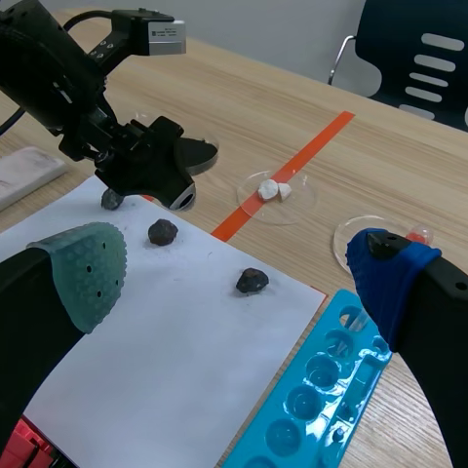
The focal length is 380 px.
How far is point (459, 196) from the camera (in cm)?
47.0
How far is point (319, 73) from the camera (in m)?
1.245
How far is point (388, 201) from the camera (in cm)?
45.4
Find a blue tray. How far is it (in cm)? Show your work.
Position in the image: (318, 390)
Endpoints: (282, 376), (356, 426)
Apparent size = √((356 - 282)² + (426 - 376)²) = 89 px
Real size ≈ 6.2 cm
Distance from the camera = focal length · real size / apparent size = 380 · 6.2 / 89 = 26.5 cm
